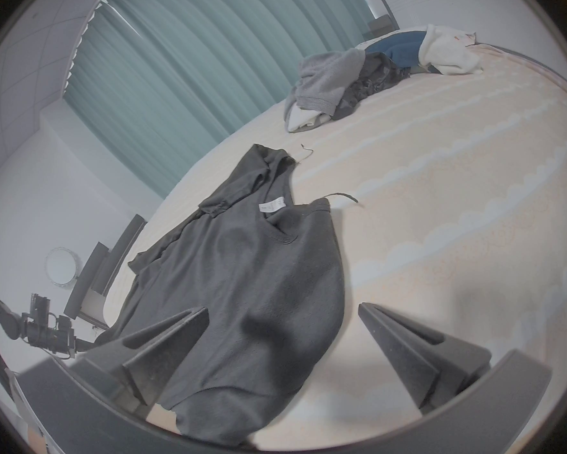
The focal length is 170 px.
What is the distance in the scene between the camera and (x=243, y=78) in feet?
3.64

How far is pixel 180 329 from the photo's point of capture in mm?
62

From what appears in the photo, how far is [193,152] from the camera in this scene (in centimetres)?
168.3

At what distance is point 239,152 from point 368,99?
0.42m

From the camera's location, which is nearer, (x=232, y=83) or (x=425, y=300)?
(x=425, y=300)

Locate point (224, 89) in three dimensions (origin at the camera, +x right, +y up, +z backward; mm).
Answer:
(-529, 1238, -1177)

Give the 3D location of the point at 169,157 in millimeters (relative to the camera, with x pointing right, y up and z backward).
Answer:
(-1429, 871, -1738)

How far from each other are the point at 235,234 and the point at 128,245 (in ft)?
8.25

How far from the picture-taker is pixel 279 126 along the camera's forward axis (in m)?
0.47

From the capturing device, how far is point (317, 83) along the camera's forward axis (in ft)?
0.81

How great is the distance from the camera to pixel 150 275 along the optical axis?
299 mm

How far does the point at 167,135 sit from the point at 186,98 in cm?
52.5

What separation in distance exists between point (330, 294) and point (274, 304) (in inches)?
1.57

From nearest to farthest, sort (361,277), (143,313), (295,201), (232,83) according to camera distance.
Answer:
(361,277) → (295,201) → (143,313) → (232,83)

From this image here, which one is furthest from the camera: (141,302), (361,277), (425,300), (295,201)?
(141,302)

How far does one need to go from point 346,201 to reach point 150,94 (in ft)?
7.21

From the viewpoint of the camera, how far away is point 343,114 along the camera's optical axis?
0.27 metres

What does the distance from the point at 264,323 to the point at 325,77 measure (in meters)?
0.38

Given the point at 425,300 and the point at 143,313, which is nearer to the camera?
the point at 425,300

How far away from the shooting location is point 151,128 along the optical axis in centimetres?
142.7

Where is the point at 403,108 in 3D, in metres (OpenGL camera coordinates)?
(0.187, 0.181, -0.189)

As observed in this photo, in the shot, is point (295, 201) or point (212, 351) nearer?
point (212, 351)

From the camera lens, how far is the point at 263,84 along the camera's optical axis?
3.780 ft
